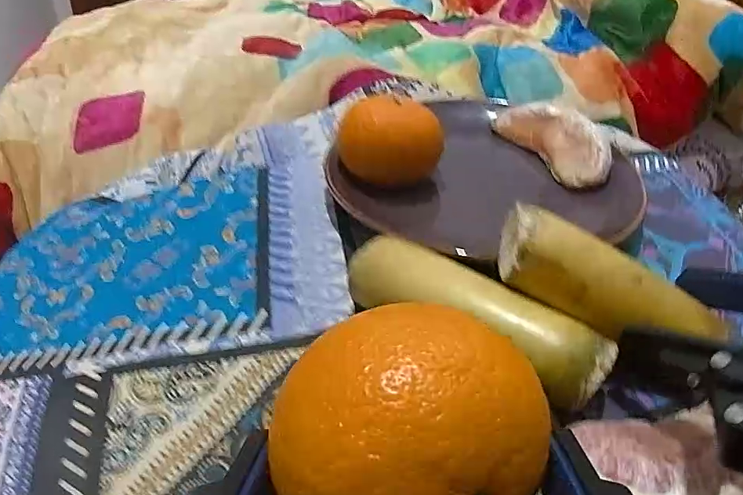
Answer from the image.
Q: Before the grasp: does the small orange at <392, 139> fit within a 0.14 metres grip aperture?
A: Yep.
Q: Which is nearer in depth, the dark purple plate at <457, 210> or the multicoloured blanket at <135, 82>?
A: dark purple plate
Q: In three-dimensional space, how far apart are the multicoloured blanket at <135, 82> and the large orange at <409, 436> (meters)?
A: 0.594
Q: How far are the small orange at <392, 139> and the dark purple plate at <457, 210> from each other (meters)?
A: 0.054
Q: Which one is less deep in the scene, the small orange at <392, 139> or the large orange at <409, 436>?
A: large orange
